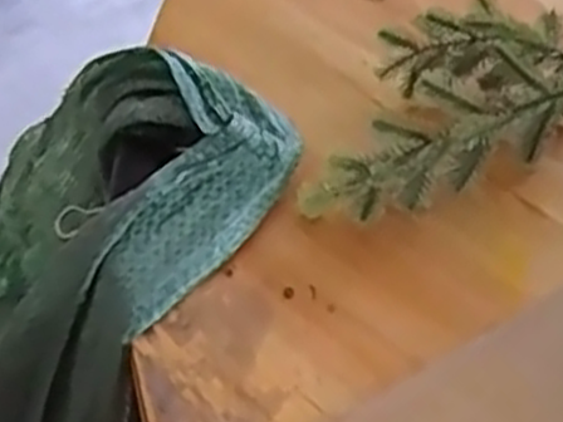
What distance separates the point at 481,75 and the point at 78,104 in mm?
204

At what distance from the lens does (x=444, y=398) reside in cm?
31.7

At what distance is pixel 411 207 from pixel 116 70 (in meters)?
0.171

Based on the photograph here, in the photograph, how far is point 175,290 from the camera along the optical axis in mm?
365

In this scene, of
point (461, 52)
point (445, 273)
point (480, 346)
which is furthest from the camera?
point (461, 52)

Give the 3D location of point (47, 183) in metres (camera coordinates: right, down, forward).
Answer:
(-0.137, -0.016, 0.562)

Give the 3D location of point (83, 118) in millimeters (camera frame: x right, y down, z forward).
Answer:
(-102, -48, 498)

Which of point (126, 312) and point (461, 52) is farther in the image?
point (461, 52)

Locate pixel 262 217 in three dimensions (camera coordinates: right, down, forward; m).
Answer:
(-0.008, 0.003, 0.385)

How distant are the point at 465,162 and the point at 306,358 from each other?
10.8 centimetres

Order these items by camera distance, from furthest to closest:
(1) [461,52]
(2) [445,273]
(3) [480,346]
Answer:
(1) [461,52]
(2) [445,273]
(3) [480,346]

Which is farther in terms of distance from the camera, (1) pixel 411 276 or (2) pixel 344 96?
(2) pixel 344 96

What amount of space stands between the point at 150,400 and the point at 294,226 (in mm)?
96

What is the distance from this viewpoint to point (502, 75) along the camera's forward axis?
16.57 inches

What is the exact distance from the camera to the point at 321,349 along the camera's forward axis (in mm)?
349

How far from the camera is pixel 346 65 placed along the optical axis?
483 mm

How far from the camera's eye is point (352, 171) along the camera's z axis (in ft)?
1.258

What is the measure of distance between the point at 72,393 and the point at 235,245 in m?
0.090

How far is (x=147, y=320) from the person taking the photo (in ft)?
1.180

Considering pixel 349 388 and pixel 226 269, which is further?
pixel 226 269

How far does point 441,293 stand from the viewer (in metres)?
0.363

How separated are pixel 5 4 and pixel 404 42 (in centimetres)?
162.5

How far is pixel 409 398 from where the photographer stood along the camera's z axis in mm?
319
